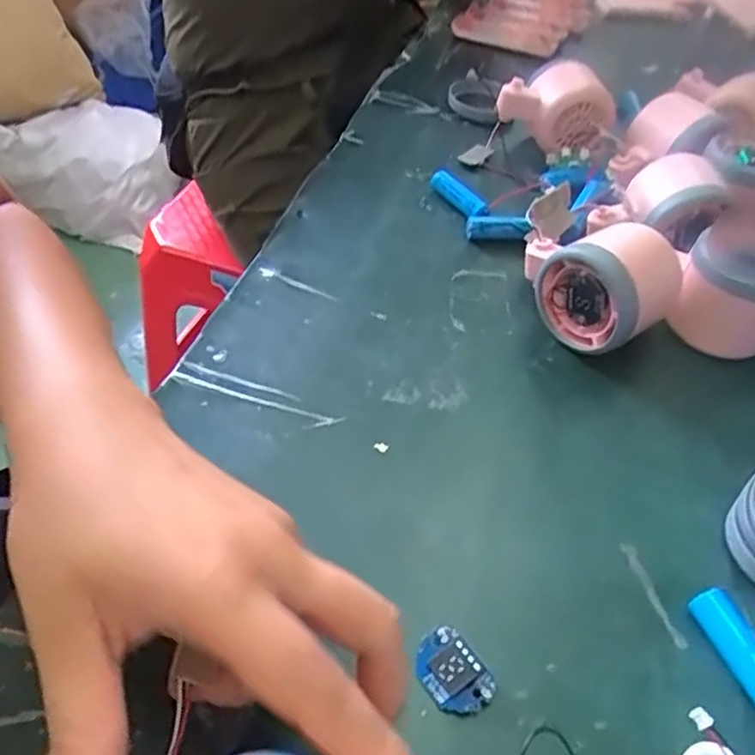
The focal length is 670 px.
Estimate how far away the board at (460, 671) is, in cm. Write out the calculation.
Edges: (425, 637), (480, 710)
Real span ≈ 3.3 cm
Apparent span = √((480 - 425)² + (710 - 637)²) = 91 px
Distance from the camera = focal length × real span / apparent span = 670 × 3.3 / 91 = 24.3 cm
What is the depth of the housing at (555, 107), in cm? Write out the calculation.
Edges: (496, 106), (615, 106)
Real span ≈ 8.6 cm
Apparent span = 615 - 496 = 119 px
Distance from the camera = focal length × real span / apparent span = 670 × 8.6 / 119 = 48.4 cm
